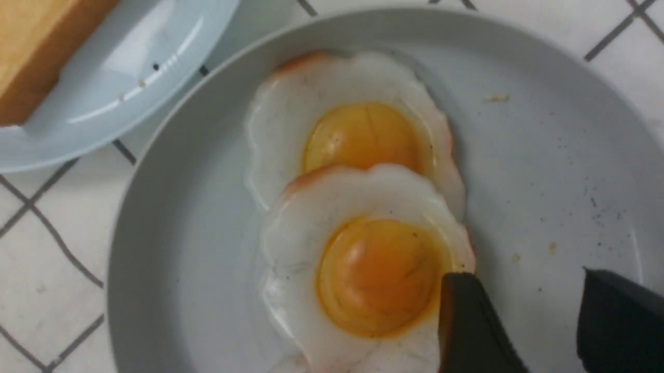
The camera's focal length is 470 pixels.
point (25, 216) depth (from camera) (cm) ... 17.1
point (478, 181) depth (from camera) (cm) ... 16.2
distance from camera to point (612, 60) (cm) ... 15.9
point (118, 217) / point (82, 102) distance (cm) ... 4.7
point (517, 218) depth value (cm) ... 16.2
